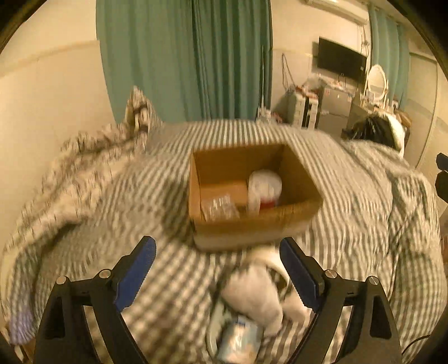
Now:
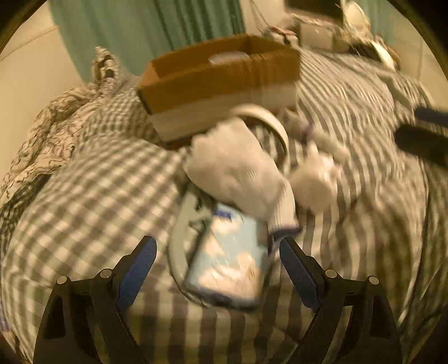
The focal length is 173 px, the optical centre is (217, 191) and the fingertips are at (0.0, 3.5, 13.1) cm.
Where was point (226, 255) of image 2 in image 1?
[240, 346]
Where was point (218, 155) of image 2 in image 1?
[244, 292]
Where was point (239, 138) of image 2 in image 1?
[260, 282]
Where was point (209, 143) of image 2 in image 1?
[240, 282]
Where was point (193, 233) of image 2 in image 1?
[219, 328]
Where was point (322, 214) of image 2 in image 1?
[298, 322]
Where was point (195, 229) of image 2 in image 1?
[220, 325]
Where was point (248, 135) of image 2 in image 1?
[266, 280]
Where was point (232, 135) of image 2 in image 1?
[256, 279]
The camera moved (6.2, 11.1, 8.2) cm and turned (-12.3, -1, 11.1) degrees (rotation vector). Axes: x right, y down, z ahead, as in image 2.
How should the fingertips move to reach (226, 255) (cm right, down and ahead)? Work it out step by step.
Match in image 1: (240, 346)
Lens distortion: too large to triangulate
Estimated depth ≈ 11.4 cm
Right of the camera ≈ 0.7 cm
Down from the camera ≈ 4.4 cm
Offset = (right, down, depth) − fingertips = (0.7, 4.4, 11.4) − (0.0, 3.5, 13.1) = (0.7, 0.9, -1.7) cm
If I closed now, would that point be between the fingertips? yes
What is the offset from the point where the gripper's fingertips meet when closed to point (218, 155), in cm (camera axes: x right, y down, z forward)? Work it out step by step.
Match in image 1: (244, 292)
Lens distortion: too large to triangulate
Estimated depth ≈ 14.5 cm
Right of the camera = (x − centre x) × depth / focal length = (218 − 217) × 14.5 / 173 = 0.1 cm
Down from the camera = (y − centre y) × depth / focal length = (155 − 191) × 14.5 / 173 = -3.0 cm
Offset = (right, down, depth) − fingertips = (0.1, -3.0, 14.5) − (0.0, 3.5, 13.1) = (0.1, -6.5, 1.4) cm
If I closed now, would that point be between the fingertips? no
